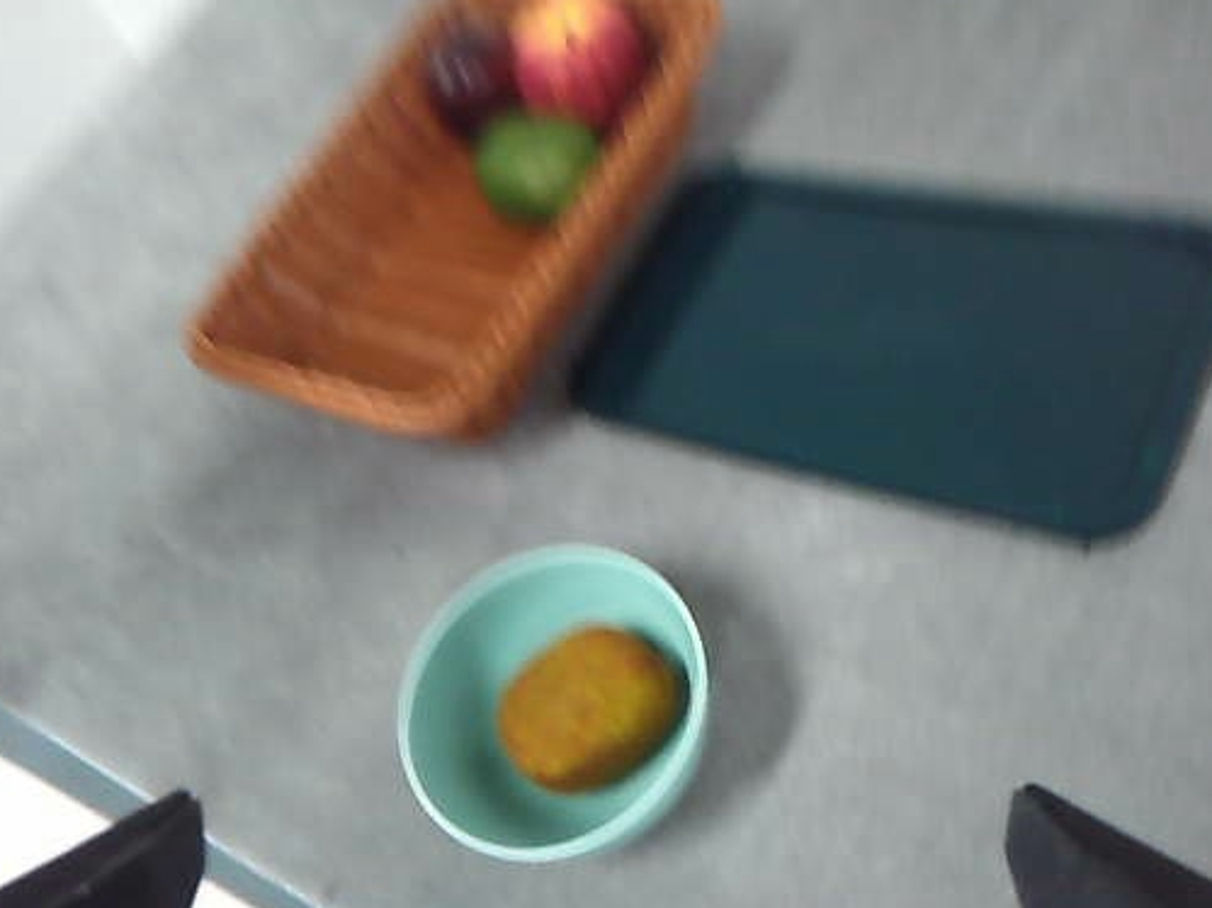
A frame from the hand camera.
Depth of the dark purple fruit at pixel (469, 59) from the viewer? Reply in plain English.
Around 57.3 cm.
